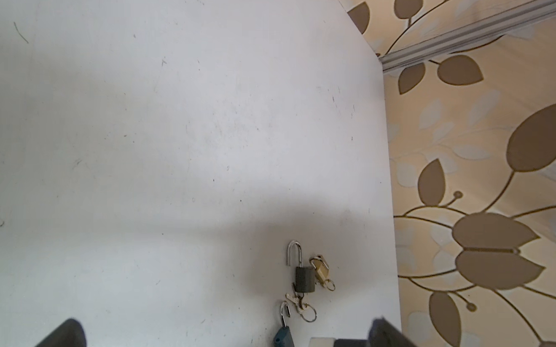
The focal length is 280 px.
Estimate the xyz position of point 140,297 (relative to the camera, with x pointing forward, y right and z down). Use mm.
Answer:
(187, -99, 83)

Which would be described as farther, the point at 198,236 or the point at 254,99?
the point at 254,99

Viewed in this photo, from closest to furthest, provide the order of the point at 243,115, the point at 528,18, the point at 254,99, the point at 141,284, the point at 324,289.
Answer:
the point at 141,284 → the point at 243,115 → the point at 254,99 → the point at 324,289 → the point at 528,18

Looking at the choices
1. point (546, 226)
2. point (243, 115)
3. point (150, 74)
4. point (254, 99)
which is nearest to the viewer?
point (150, 74)

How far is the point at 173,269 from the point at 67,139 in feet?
0.386

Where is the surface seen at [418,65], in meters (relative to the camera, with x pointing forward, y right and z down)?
(0.847, 0.369, -0.275)

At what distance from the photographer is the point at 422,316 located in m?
0.743

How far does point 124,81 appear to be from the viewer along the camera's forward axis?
19.4 centimetres

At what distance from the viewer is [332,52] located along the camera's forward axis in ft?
1.781

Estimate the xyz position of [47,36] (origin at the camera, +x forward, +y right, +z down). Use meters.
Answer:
(0.153, -0.144, -0.081)

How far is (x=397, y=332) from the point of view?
0.091m

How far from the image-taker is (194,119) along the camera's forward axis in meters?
0.248

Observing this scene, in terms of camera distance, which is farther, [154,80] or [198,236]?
[198,236]

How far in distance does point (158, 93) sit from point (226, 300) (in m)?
0.184

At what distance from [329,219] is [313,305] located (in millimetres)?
123

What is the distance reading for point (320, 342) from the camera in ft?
0.687

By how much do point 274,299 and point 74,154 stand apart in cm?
24.5

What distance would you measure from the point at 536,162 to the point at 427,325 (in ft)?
1.320

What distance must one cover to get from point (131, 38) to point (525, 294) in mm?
823

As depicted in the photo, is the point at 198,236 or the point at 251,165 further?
the point at 251,165

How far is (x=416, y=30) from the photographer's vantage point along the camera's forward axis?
0.766m

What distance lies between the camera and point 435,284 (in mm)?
742

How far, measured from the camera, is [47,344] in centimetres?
6.8
